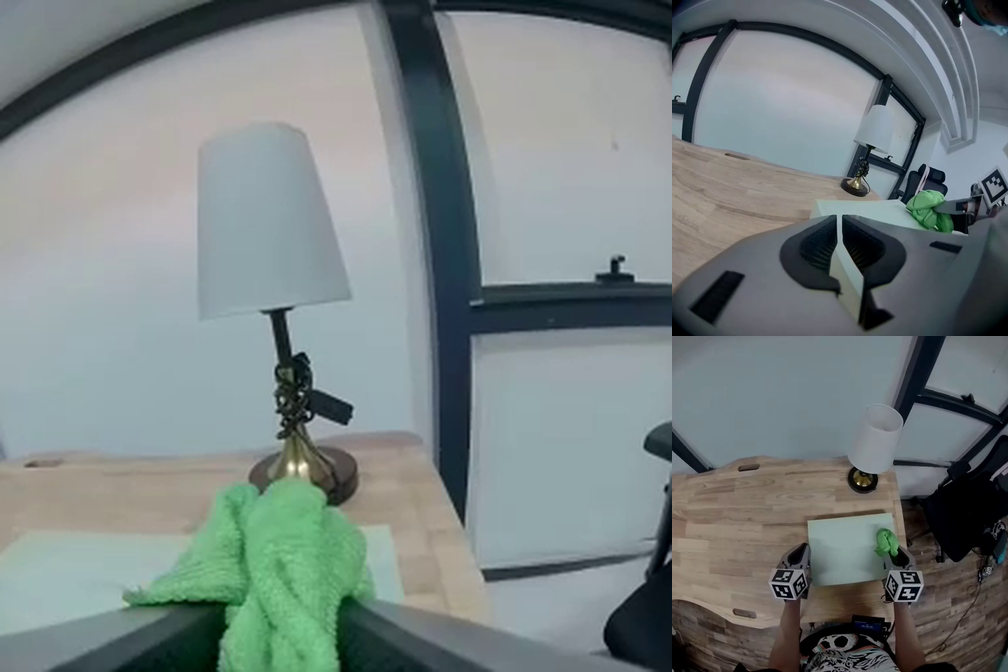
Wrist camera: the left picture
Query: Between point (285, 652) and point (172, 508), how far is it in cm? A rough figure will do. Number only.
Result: 36
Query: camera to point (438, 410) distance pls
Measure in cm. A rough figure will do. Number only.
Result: 81
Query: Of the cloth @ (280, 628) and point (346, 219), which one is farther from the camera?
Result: point (346, 219)
